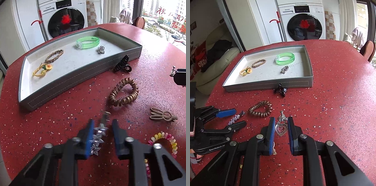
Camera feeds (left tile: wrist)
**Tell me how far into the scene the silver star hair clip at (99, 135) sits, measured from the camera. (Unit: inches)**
4.3

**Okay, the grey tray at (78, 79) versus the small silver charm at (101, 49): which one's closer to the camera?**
grey tray

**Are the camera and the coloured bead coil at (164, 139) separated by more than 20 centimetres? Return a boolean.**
false

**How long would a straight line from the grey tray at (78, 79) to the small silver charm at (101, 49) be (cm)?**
11.8

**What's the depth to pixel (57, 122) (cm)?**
13.4

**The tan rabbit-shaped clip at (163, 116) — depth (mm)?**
113

